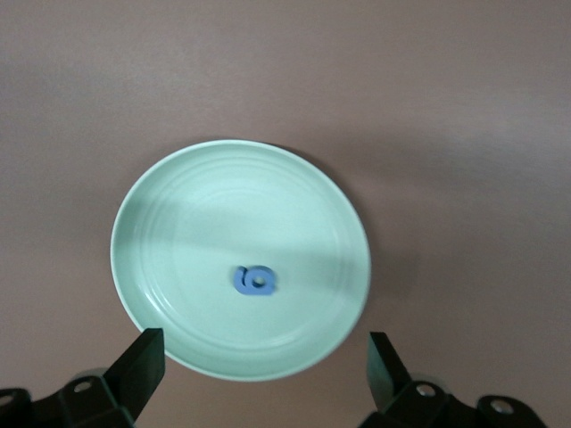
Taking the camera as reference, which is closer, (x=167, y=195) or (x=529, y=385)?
(x=167, y=195)

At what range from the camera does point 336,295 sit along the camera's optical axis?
28.4cm

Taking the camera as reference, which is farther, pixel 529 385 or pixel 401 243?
pixel 529 385

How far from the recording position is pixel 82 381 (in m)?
0.10

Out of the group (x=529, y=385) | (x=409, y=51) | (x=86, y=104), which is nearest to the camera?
(x=409, y=51)

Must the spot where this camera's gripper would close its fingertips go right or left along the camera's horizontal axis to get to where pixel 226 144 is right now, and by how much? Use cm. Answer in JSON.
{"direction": "left", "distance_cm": 3.3}

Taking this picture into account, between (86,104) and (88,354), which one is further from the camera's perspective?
(88,354)

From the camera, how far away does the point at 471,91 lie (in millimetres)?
247

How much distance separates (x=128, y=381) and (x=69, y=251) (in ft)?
0.74

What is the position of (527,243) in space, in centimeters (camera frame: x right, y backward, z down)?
(19.2, -27.5, 2.1)

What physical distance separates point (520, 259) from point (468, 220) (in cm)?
5.6

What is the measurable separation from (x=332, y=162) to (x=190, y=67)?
126 mm

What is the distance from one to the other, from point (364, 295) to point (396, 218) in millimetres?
66

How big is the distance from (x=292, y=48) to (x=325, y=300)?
0.646 ft

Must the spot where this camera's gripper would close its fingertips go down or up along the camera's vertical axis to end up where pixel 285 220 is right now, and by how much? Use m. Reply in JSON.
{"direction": "up", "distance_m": 0.060}

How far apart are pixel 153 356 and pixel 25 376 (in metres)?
0.30

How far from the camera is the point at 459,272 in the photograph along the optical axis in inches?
11.19

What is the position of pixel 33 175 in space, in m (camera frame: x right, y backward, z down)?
(-0.208, -0.280, -0.035)

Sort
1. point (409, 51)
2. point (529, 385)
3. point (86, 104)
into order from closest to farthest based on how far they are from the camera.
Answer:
point (409, 51) < point (86, 104) < point (529, 385)

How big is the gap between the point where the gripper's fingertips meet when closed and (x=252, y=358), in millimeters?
149

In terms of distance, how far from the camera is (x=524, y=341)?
11.76 inches

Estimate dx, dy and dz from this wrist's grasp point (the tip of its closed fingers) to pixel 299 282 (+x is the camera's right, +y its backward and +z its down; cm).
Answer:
(2.0, -12.4, -0.9)

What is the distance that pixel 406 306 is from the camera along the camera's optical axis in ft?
0.97

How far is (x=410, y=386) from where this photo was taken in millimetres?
108

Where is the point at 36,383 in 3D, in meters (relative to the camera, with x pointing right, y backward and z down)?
(-0.248, -0.338, 0.163)

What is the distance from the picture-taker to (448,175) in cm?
26.3

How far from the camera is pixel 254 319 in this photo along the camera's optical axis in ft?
0.98
